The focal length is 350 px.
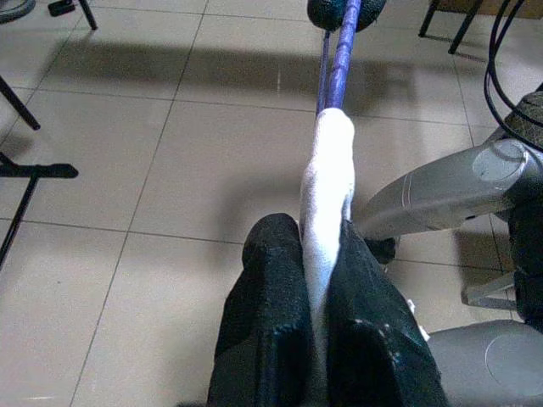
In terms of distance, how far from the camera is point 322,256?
2.71 inches

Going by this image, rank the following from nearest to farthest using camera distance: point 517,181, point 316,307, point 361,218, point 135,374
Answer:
point 316,307, point 517,181, point 361,218, point 135,374

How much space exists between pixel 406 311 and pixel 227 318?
1.24 inches

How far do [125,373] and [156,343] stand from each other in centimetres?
9.6

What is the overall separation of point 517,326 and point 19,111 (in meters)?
1.379

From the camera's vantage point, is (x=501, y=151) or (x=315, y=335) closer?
(x=315, y=335)

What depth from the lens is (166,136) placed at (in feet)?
3.940

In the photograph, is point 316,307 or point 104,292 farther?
point 104,292

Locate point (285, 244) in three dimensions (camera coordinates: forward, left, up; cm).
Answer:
(6.8, -0.2, -0.8)

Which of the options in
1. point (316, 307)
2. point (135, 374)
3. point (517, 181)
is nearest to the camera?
point (316, 307)

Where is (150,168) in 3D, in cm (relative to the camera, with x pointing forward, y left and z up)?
(113.3, 40.9, 12.3)

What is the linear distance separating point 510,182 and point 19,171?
4.160 feet

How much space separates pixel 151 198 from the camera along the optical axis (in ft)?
3.537

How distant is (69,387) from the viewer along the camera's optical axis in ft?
2.780

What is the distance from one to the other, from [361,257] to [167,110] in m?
1.307

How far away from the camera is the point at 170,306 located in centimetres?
93.4

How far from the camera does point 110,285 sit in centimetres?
94.9

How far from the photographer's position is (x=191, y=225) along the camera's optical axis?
41.09 inches

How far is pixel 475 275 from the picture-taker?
0.999 m

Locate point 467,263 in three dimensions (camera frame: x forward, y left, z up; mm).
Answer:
(1016, -567, -170)

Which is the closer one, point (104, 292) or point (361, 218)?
point (361, 218)

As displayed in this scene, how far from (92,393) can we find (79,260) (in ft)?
1.142

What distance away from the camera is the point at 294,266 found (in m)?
0.065
